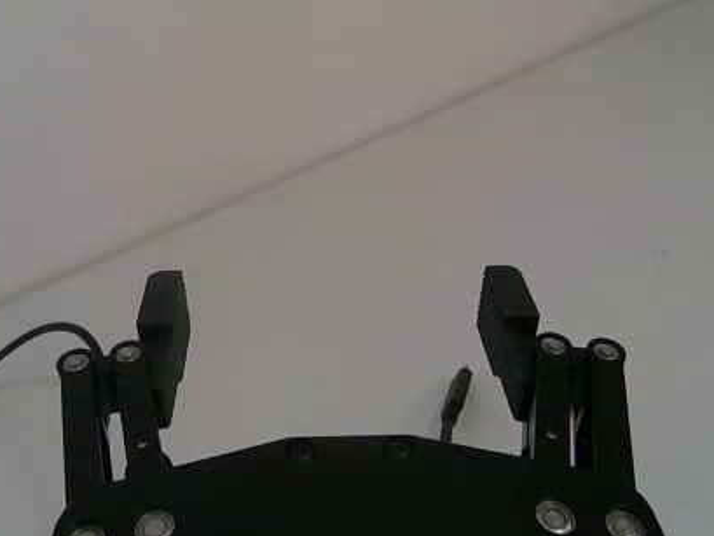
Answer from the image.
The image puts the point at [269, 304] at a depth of 417 mm.
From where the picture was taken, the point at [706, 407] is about 285 mm away.
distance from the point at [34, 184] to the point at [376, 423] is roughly 285 mm
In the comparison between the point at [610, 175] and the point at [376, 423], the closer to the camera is the point at [376, 423].
